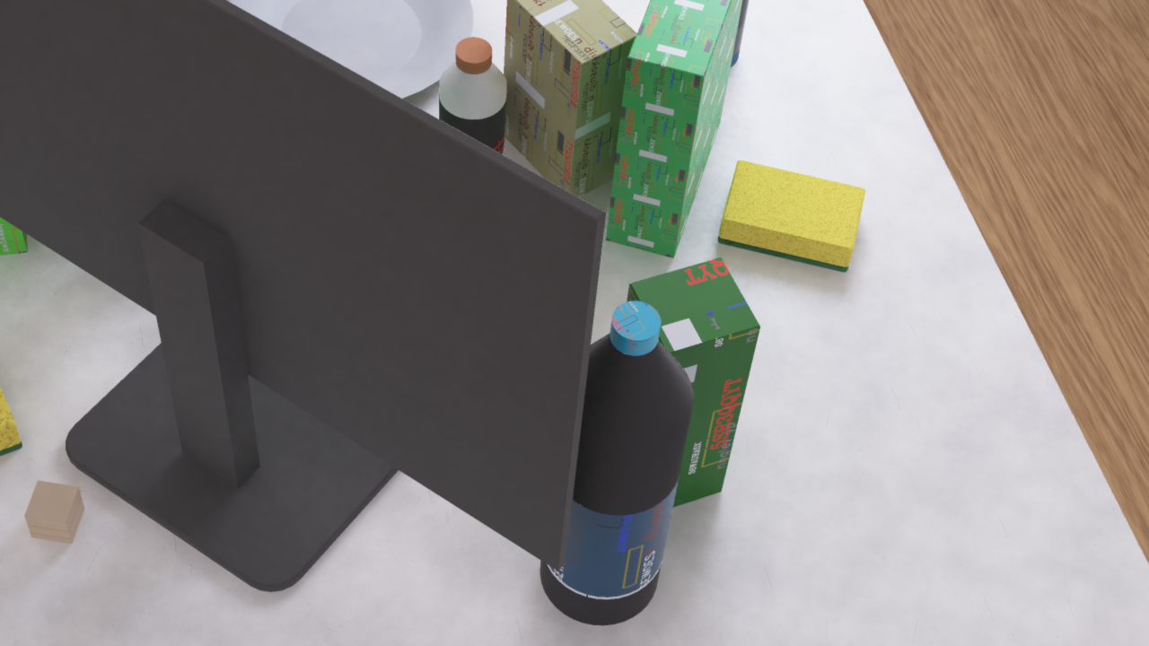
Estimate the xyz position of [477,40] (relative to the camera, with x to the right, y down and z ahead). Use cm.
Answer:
(-8.0, -23.1, 152.5)

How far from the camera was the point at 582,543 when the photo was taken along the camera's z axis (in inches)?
50.03

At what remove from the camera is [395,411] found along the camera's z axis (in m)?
1.220

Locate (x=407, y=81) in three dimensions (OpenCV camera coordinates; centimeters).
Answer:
(-14.8, -21.4, 165.3)

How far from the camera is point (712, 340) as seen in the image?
1251 mm

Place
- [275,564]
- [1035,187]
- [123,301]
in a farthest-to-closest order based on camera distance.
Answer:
[1035,187] → [123,301] → [275,564]

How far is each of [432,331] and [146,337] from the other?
0.443 metres

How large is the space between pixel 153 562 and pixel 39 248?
1.042 ft

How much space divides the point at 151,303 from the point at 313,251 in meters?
0.239

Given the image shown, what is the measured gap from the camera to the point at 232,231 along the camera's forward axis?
118.7cm

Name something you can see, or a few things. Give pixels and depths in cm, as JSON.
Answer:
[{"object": "cube", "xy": [55, 511], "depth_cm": 135.0}, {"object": "monitor", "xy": [297, 282], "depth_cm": 118.1}]

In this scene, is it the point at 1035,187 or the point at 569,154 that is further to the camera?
the point at 1035,187

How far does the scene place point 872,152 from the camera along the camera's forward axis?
1654mm

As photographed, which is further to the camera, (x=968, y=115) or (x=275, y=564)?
(x=968, y=115)

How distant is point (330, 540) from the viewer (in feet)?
4.512

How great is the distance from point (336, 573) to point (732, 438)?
0.307m

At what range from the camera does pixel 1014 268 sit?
107.79 inches

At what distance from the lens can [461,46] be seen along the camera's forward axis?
4.986 feet
